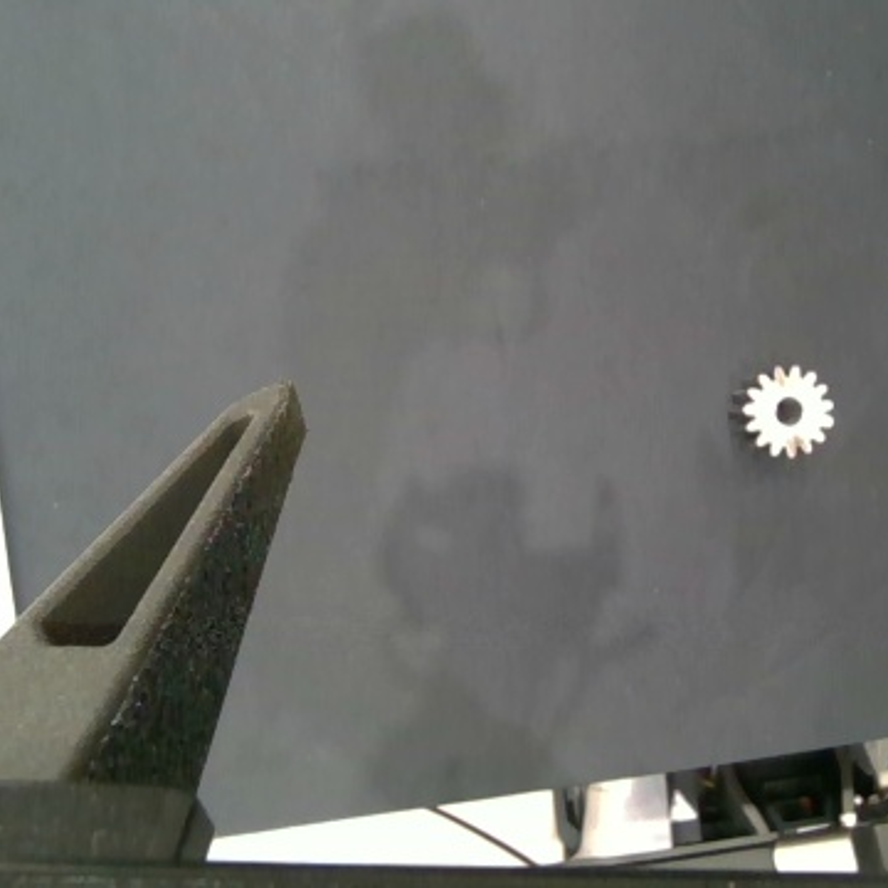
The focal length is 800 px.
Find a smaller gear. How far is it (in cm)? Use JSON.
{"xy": [785, 408], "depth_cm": 45.0}
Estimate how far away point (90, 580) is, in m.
0.084
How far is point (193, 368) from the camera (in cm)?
44.3
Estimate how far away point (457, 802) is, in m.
0.457
